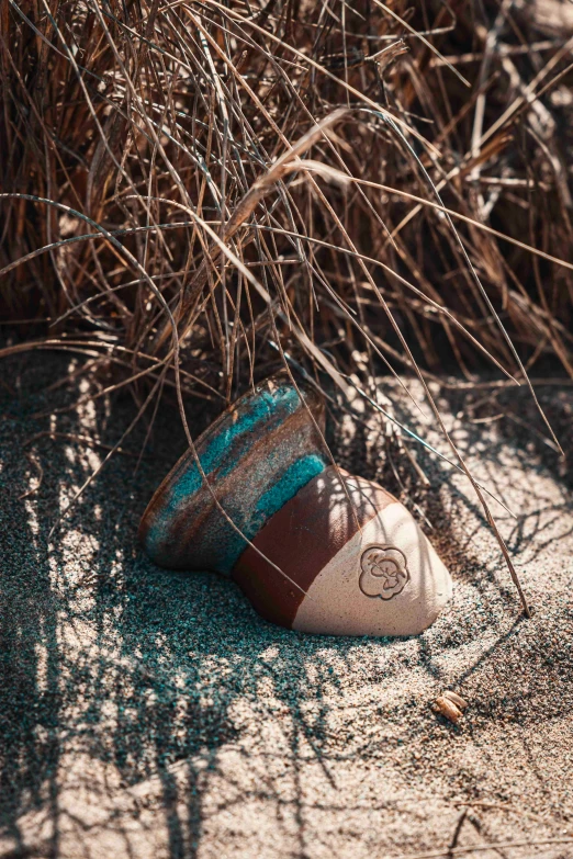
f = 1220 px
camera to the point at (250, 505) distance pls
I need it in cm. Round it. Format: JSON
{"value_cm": 40}
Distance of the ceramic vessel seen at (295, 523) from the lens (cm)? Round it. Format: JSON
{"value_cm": 40}
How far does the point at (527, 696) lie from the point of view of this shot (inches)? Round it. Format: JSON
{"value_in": 15}
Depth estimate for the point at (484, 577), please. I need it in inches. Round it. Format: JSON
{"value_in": 17}
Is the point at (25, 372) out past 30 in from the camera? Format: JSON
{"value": false}
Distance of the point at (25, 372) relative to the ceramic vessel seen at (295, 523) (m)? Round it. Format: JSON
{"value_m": 0.13}
